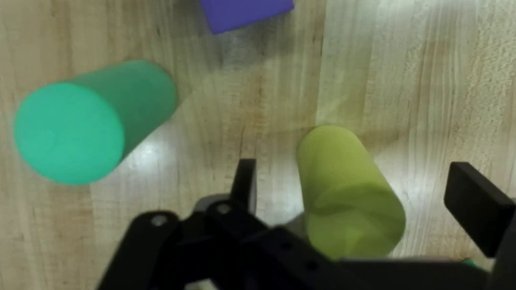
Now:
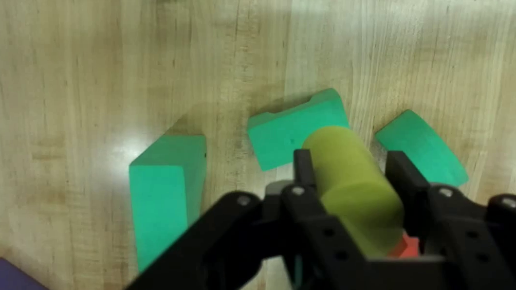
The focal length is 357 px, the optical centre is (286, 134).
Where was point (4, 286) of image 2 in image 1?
out of view
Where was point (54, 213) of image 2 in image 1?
out of view
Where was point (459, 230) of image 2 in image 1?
on the gripper
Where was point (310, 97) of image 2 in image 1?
hidden
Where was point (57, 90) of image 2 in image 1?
[12, 241]
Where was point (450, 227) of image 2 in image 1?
on the gripper
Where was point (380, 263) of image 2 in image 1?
on the gripper
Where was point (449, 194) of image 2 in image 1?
on the gripper
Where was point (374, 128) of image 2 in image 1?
hidden
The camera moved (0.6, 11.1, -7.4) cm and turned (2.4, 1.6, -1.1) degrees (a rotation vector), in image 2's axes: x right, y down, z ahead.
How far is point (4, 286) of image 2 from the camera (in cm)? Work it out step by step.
Match in image 1: out of view, so can't triangulate
Estimated depth ≈ 31.8 cm
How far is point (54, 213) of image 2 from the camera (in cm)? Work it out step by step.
Match in image 1: out of view, so can't triangulate
Estimated depth ≈ 32.6 cm
